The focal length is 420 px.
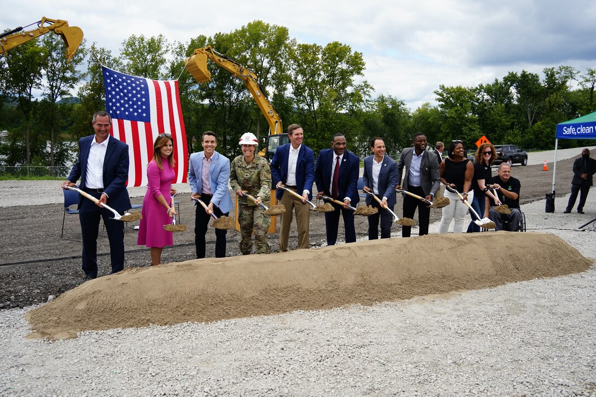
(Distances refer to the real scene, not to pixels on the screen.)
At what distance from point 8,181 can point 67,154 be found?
16620 millimetres

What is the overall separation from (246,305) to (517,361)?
2.25 meters

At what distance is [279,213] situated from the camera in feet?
16.7

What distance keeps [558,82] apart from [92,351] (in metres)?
75.3

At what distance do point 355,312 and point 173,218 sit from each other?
2502 millimetres

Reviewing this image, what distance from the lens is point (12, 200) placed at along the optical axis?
13891 mm

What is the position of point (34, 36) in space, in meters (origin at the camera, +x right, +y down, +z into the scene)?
(-6.99, -4.29, 11.10)

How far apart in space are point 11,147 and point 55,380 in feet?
119

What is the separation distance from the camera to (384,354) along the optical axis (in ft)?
9.97

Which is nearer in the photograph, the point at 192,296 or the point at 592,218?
the point at 192,296

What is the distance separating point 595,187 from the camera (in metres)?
15.8

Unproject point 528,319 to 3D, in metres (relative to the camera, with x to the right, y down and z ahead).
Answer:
(2.06, 1.08, 3.73)

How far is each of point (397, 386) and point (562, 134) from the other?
10522 mm

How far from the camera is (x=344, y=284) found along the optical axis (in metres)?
4.28

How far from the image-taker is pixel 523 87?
2518 inches

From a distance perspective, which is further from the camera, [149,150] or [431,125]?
[431,125]

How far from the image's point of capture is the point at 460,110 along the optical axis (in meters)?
53.3

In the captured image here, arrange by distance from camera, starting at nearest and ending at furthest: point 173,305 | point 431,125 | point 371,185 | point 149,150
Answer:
1. point 173,305
2. point 371,185
3. point 149,150
4. point 431,125

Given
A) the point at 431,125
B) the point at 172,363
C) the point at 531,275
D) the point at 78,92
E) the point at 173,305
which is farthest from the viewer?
the point at 431,125

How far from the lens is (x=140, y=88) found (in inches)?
303

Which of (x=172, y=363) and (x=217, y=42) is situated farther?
(x=217, y=42)

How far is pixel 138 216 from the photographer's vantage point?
454 centimetres

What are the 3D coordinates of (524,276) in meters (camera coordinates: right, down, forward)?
(2.71, 0.93, 5.00)
